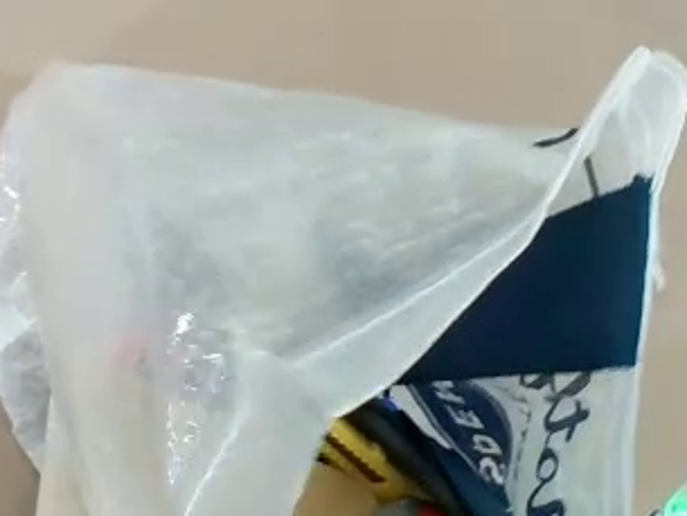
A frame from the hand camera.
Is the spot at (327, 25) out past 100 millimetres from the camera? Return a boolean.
True
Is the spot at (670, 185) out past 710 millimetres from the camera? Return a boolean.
False
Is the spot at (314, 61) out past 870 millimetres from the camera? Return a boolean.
False
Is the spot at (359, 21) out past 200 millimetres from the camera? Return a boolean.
True
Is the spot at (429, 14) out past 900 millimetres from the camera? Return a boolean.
False
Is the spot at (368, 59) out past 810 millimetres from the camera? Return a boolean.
False
